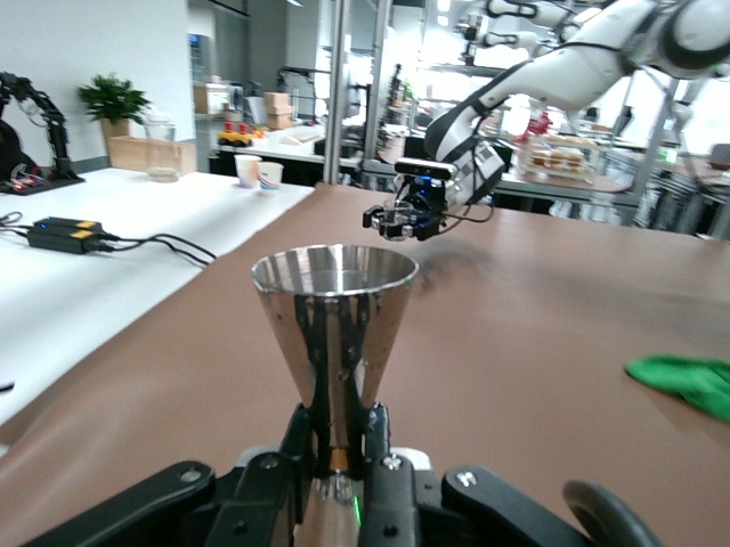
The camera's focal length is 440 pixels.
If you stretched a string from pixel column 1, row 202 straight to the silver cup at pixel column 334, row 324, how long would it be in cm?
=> 121.6 centimeters.
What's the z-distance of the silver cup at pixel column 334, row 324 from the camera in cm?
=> 11.5 centimeters.
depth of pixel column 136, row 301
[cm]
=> 63.8 centimeters.
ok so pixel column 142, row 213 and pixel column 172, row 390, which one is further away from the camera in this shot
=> Pixel column 142, row 213.
